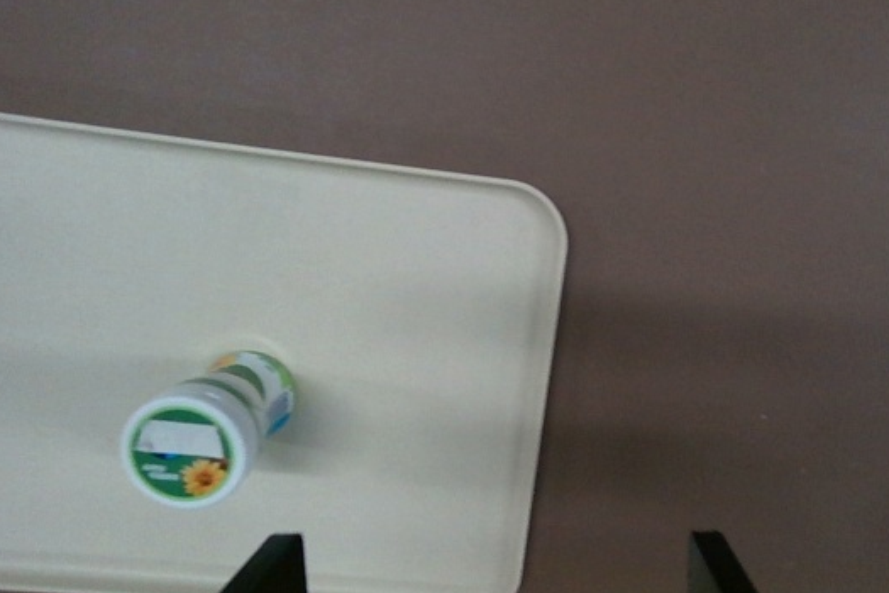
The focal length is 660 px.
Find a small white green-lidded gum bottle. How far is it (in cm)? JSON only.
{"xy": [188, 446], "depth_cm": 28.6}
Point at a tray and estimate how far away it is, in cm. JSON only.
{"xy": [151, 253], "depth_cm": 35.2}
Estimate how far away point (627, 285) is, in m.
0.376
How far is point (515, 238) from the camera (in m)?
0.364
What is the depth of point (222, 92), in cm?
34.0
